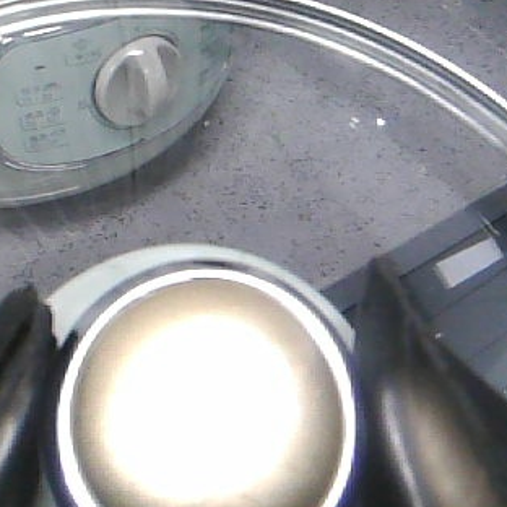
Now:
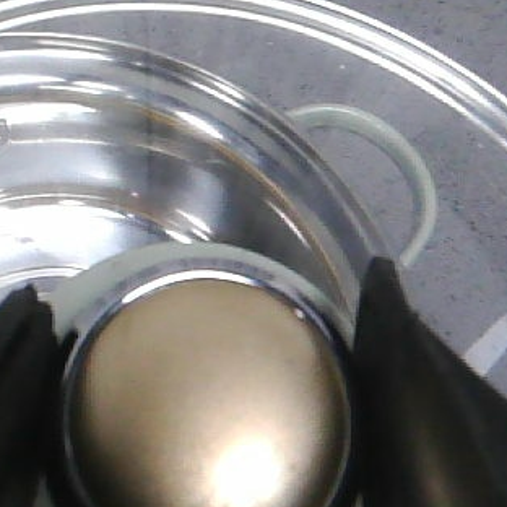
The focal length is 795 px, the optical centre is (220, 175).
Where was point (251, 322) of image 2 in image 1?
moved
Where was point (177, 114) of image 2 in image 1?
out of view
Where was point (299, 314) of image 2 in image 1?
moved
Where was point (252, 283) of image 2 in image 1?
moved
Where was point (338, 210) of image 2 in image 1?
out of view
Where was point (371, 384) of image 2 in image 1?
on the gripper
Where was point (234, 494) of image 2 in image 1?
moved
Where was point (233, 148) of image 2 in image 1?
out of view
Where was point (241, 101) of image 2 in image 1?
out of view
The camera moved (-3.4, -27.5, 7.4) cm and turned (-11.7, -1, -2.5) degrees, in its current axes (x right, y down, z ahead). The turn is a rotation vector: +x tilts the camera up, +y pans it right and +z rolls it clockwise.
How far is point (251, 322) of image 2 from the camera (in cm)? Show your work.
In image 1: it moved, so can't triangulate
Depth by eye ≈ 11.1 cm
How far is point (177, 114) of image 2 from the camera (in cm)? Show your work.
In image 1: out of view, so can't triangulate
Depth by eye ≈ 27.3 cm
